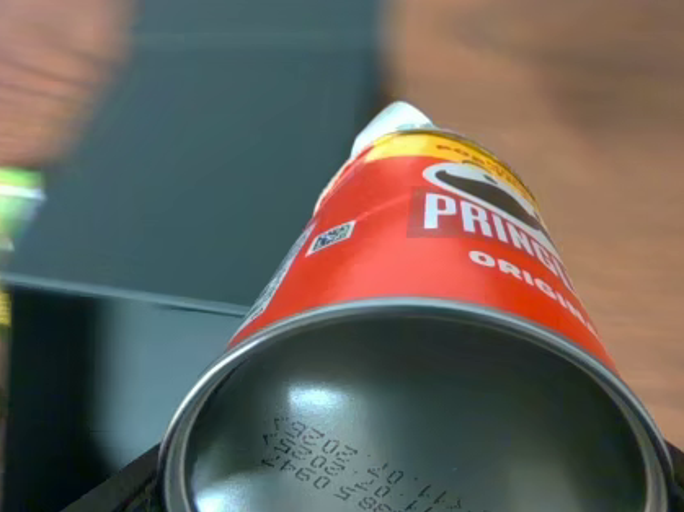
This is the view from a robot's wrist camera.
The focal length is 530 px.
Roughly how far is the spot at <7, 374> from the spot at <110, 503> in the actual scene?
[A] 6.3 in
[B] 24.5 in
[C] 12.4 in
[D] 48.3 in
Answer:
[C]
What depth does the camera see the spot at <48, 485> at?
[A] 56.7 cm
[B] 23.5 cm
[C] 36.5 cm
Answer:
[C]
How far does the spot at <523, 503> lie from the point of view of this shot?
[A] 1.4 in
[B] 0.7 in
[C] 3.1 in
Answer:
[C]
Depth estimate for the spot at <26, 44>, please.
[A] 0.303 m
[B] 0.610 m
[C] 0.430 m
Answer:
[C]
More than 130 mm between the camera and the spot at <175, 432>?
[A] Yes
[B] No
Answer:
[B]
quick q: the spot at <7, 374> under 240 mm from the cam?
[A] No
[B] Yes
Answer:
[A]
